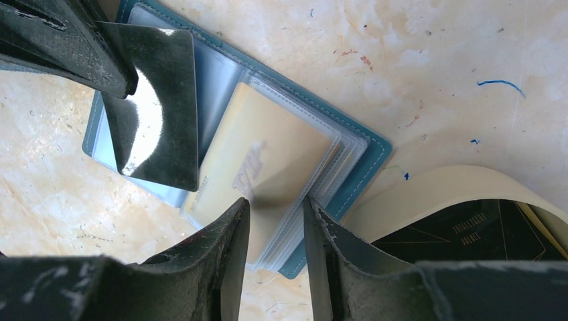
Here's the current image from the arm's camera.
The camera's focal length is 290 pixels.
Reading the camera's view from left to right, is the gripper reached after the black credit card at (x=158, y=107)?
yes
Pushed sideways the short way to the frame's border, which border does the black credit card at (x=158, y=107) hit, right or left?
left
